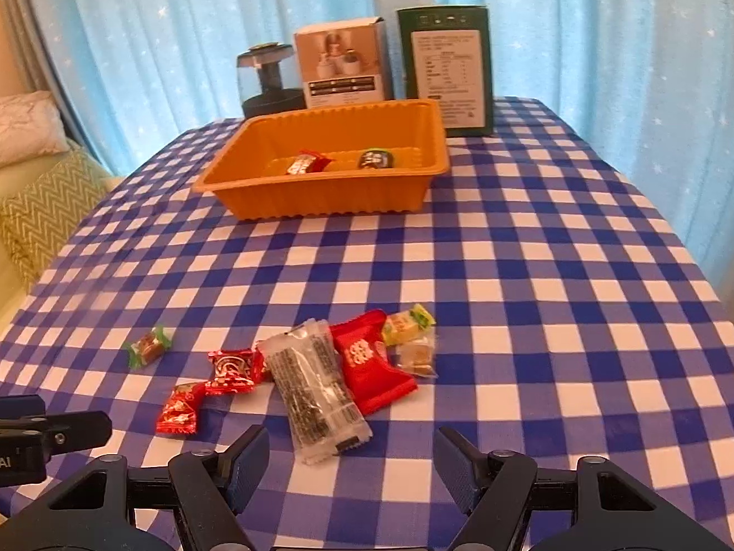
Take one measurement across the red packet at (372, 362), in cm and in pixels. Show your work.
Actual size ≈ 6.4 cm
Edge pixels: (353, 318), (390, 404)
Apparent size = √((390 − 353)² + (404 − 318)²) = 94 px
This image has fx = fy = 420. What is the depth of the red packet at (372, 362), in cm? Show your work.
Distance = focal length × actual size ÷ apparent size = 420 × 6.4 ÷ 94 = 28.6 cm
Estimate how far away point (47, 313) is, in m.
0.414
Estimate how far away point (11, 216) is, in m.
0.946
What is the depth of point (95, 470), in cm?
7.5
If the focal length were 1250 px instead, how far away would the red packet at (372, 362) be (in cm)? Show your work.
Distance = focal length × actual size ÷ apparent size = 1250 × 6.4 ÷ 94 = 85.1 cm
